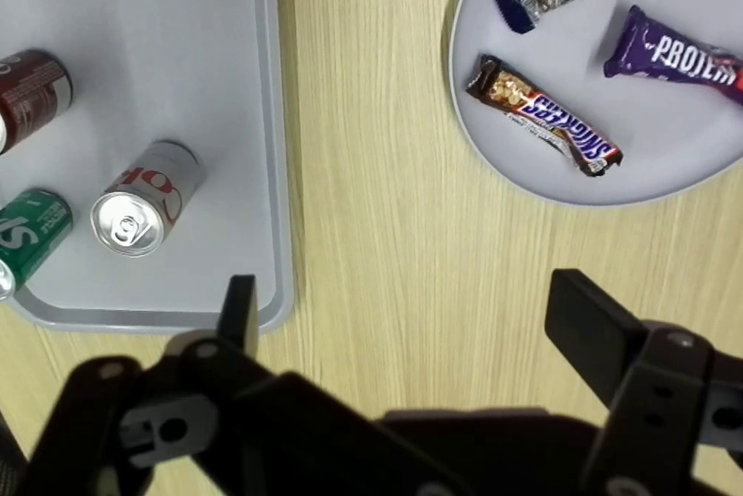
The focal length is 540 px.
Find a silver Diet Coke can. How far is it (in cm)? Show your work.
Pixel: (151, 197)
Endpoints: (122, 174), (174, 224)
Span in the image = sqrt((174 - 122)^2 + (224 - 174)^2) = 72 px
Real span ≈ 5.3 cm
Depth = focal length * real span / span in the image = 540 * 5.3 / 72 = 39.8 cm
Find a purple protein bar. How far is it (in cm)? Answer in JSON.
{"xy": [689, 63], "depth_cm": 37.4}
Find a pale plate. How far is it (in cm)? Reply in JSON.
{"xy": [674, 171], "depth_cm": 43.9}
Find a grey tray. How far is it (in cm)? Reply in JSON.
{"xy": [177, 45], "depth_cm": 43.2}
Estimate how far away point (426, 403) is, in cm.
60.1
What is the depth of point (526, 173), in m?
0.449
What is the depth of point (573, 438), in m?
0.087
